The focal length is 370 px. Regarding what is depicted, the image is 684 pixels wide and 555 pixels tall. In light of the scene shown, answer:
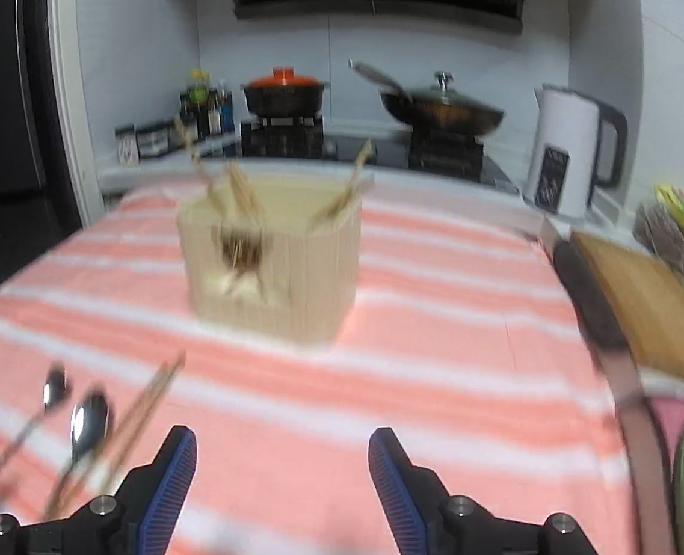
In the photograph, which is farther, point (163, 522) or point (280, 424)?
point (280, 424)

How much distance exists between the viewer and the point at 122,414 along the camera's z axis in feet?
0.843

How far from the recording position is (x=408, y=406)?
0.960ft

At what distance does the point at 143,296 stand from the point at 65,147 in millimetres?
617

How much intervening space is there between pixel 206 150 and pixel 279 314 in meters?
0.808

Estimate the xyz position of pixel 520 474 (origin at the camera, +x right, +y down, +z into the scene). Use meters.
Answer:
(0.146, 0.143, 0.234)

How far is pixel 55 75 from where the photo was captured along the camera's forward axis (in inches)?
23.02

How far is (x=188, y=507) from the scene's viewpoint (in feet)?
0.646

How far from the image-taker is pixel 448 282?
0.471 meters

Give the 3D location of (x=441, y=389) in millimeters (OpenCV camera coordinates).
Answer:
(90, 96, 309)

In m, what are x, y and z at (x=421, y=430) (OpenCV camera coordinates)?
(0.066, 0.118, 0.271)

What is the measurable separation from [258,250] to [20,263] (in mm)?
1249

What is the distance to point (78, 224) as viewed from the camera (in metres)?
0.794

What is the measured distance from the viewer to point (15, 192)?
80.9cm

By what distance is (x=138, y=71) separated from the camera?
0.844 m

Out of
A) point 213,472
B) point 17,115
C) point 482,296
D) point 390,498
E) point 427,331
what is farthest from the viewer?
point 17,115

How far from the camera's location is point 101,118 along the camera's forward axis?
2.488ft

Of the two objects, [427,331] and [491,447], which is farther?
[427,331]

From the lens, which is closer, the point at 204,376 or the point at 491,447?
the point at 491,447

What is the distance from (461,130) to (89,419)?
0.866 m

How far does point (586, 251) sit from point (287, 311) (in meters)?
0.415

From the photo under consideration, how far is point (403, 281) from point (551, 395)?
23.2 centimetres

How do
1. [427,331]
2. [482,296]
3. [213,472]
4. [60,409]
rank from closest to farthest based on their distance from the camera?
[213,472] < [60,409] < [427,331] < [482,296]
